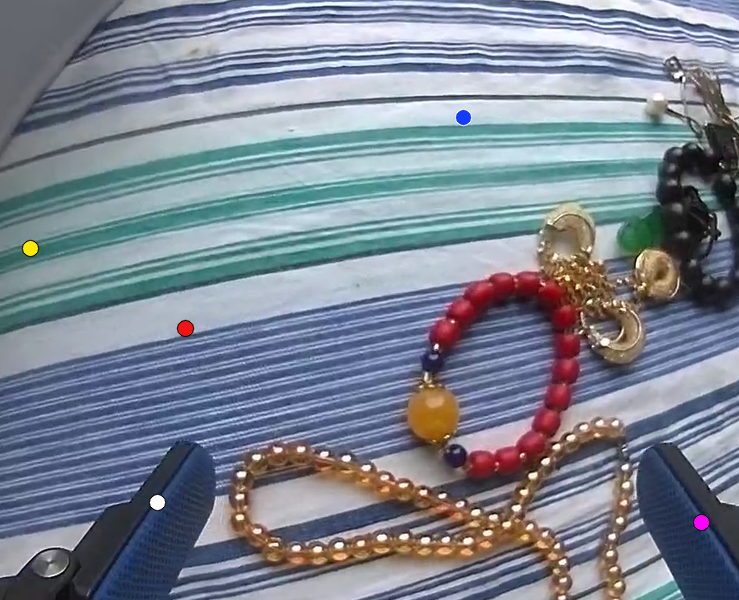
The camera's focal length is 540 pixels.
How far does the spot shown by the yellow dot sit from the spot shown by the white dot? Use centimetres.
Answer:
roughly 12.4 cm
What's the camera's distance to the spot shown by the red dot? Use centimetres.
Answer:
roughly 17.2 cm
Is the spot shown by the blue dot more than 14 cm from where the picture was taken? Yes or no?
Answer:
yes
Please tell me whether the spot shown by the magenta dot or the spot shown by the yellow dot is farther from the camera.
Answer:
the spot shown by the yellow dot
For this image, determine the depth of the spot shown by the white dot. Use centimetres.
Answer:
roughly 9.2 cm
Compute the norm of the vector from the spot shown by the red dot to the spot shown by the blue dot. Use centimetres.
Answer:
roughly 13.4 cm
